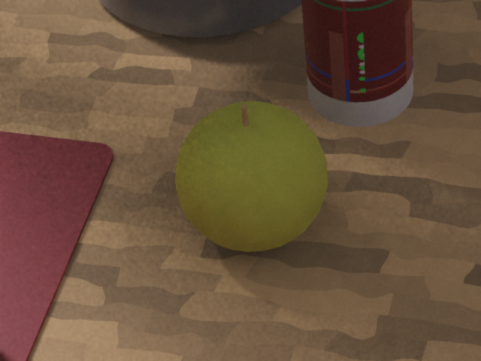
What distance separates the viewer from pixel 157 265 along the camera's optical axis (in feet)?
2.46

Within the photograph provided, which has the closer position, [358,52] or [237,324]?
[237,324]

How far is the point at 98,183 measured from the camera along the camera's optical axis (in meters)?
0.79

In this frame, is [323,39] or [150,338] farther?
[323,39]

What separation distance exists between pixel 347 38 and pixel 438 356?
0.489 feet

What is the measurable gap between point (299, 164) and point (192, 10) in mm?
149

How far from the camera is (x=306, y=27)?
782 mm

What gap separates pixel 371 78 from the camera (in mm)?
782

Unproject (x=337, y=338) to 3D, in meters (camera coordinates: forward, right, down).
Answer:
(0.715, 0.039, 0.064)

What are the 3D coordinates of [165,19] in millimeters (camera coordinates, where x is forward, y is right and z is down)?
(847, -36, -77)

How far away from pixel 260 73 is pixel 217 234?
130mm

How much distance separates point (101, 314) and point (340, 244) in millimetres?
105

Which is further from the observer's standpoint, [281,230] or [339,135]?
[339,135]

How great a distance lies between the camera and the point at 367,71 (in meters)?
0.78

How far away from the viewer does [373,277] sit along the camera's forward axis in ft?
2.42

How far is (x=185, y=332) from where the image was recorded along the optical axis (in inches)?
28.47

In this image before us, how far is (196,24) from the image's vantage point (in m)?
0.84

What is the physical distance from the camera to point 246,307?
2.395ft

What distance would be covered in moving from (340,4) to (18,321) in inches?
7.49

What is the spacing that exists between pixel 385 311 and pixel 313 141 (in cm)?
7.6

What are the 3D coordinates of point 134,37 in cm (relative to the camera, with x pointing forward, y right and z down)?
(86.0, -5.2, -7.0)
